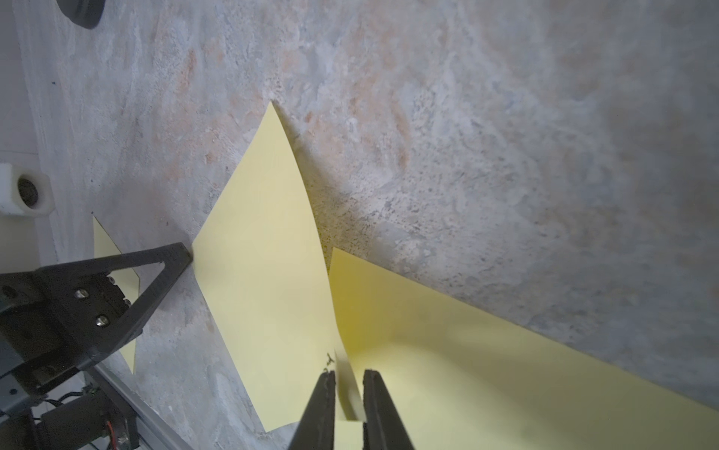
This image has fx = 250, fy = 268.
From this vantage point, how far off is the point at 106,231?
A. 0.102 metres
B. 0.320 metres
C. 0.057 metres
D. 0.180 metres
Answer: B
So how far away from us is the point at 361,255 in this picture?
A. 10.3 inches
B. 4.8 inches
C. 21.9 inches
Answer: B
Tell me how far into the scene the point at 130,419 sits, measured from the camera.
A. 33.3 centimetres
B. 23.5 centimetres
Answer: A
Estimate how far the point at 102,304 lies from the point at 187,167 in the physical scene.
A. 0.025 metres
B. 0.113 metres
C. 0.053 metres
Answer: B
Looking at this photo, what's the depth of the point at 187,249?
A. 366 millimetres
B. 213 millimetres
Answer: B
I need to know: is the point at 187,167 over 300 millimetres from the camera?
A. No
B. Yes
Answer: A
